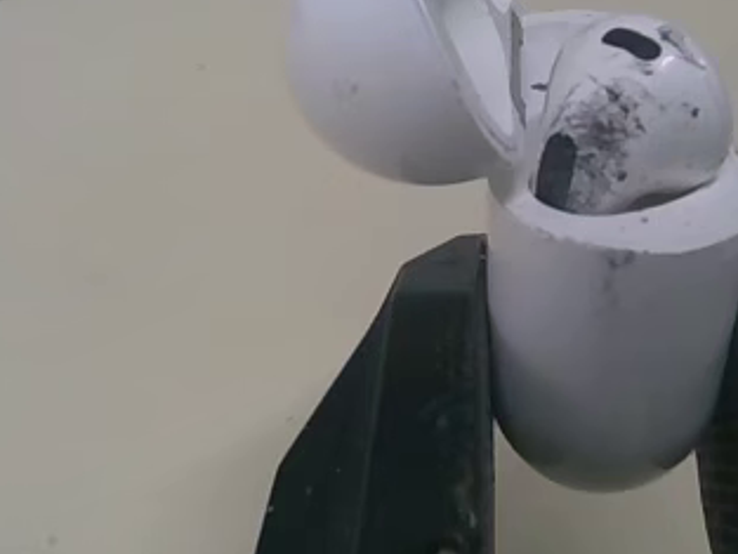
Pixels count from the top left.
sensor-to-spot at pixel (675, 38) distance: 7cm
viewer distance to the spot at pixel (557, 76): 7cm
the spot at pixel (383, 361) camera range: 7cm
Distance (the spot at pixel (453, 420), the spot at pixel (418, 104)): 2cm
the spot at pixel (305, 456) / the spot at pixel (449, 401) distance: 1cm
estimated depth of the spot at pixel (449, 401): 7cm
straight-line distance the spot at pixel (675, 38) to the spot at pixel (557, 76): 1cm
